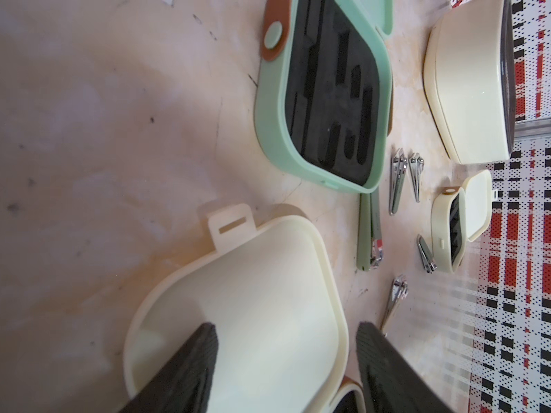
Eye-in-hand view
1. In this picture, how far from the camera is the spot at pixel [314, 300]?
14.4cm
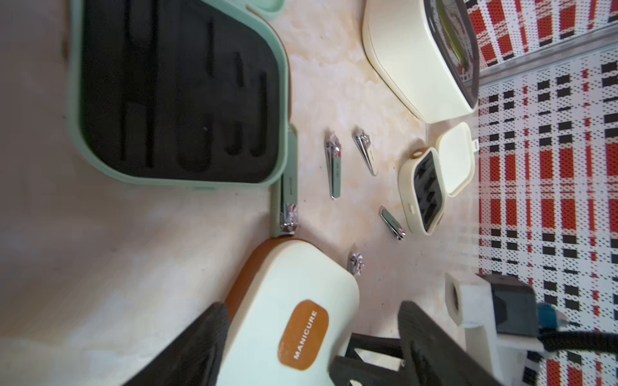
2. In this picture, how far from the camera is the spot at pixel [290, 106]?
15.4cm
